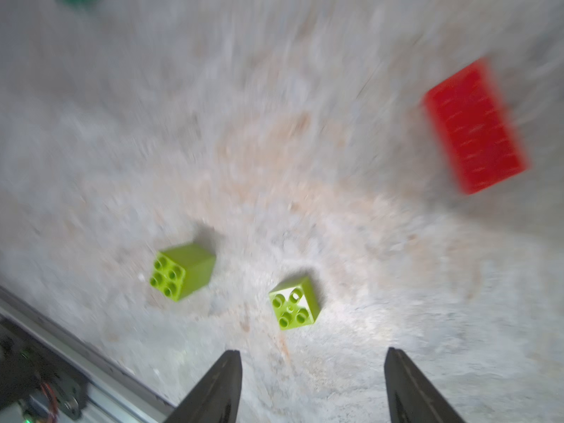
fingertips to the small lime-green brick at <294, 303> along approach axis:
8 centimeters
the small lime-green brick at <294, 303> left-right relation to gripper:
Left
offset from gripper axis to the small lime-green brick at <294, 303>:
2 centimeters to the left / 5 centimeters down
